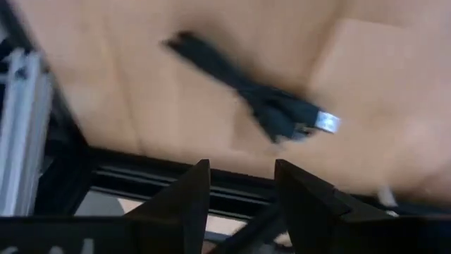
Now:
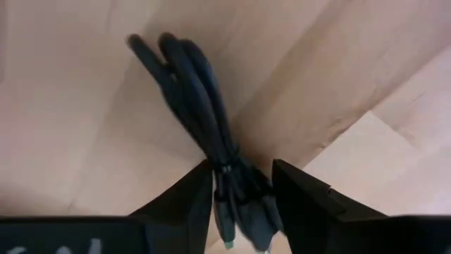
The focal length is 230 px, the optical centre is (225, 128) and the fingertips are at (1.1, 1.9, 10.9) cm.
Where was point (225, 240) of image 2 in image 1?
[272, 138]
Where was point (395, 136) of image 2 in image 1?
[383, 27]
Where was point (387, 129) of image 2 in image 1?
[372, 25]
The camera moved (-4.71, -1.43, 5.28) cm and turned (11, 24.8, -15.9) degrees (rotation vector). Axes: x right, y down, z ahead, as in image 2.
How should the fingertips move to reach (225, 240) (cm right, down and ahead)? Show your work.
In image 1: (272, 138)
Lens distortion: small
Corrected for the turn = (272, 138) rotated by (-11, -24.8, 15.9) degrees = (160, 182)
Shift in x = 160 - 225 = -65 px
Pixels from centre = 160 - 225 = -65 px
Depth = (focal length * move right - pixels from centre * move ahead) / shift = (230 * (-4.71) - (-65) * 5.28) / (-65) = (-1083.3 - (-343.2)) / (-65) = -740.1 / (-65) = 11.4 cm
Right of the camera = (x - centre x) * depth / focal length = (225 - 225) * 11.4 / 230 = 0.0 cm
Down from the camera = (y - centre y) * depth / focal length = (240 - 128) * 11.4 / 230 = 5.6 cm
From the fingertips = (right, down, depth) - fingertips = (0.0, 5.6, 11.4) - (1.1, 1.9, 10.9) = (-1.1, 3.7, 0.5) cm
Would the fingertips close on that exact spot? no
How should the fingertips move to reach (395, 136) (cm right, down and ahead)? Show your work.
In image 1: (383, 27)
Lens distortion: small
Corrected for the turn = (383, 27) rotated by (-11, -24.8, 15.9) degrees = (272, 113)
Shift in x = 272 - 395 = -123 px
Pixels from centre = 272 - 225 = 47 px
Depth = (focal length * move right - pixels from centre * move ahead) / shift = (230 * (-4.71) - 47 * 5.28) / (-123) = (-1083.3 - 248.16) / (-123) = -1331.46 / (-123) = 10.8 cm
Right of the camera = (x - centre x) * depth / focal length = (395 - 225) * 10.8 / 230 = 8.0 cm
Down from the camera = (y - centre y) * depth / focal length = (136 - 128) * 10.8 / 230 = 0.4 cm
From the fingertips = (right, down, depth) - fingertips = (8.0, 0.4, 10.8) - (1.1, 1.9, 10.9) = (6.9, -1.5, -0.1) cm
Would the fingertips close on that exact spot? no
